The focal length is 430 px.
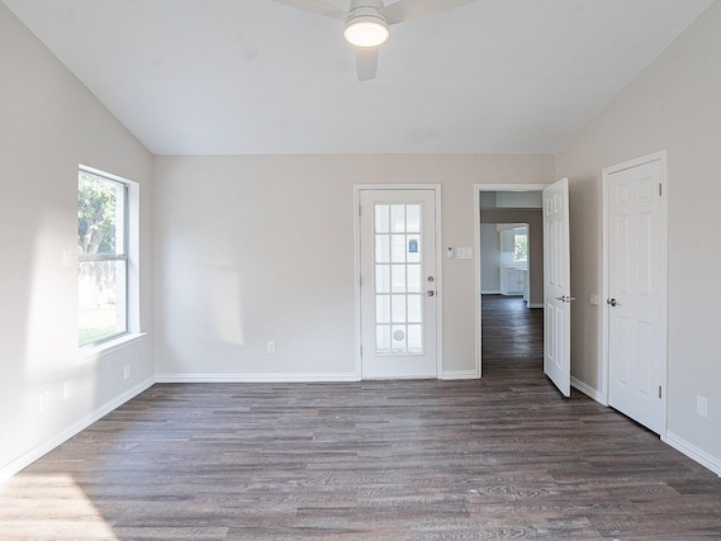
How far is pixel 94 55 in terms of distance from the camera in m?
3.14

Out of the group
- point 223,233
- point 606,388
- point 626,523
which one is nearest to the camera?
point 626,523

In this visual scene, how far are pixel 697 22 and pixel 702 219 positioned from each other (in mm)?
1272

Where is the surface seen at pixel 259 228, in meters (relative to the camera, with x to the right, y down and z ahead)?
(-1.07, -0.44, 4.62)

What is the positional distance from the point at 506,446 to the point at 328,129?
10.2 feet

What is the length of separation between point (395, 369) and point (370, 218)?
165 cm

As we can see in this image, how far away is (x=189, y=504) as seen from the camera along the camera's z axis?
7.71ft

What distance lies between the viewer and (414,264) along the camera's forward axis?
15.4 ft

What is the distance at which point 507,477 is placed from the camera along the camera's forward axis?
2593 millimetres

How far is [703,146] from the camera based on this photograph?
9.03 feet

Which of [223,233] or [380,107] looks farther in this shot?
[223,233]

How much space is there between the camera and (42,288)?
3084 millimetres

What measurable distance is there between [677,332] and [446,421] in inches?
69.9

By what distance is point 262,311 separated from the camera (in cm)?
463

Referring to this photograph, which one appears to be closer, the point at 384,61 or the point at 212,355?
the point at 384,61

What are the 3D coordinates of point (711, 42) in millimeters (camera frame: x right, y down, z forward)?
(2184, -1419, 2682)

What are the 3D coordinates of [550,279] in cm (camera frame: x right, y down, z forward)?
(197, 9, 448)

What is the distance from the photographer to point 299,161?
462cm

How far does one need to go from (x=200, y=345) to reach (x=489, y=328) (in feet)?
16.6

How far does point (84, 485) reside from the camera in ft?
8.48

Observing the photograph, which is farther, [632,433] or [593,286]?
[593,286]

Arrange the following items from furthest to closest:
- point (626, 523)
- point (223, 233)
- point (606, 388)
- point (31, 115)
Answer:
point (223, 233), point (606, 388), point (31, 115), point (626, 523)

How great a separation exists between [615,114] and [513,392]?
2.64 meters
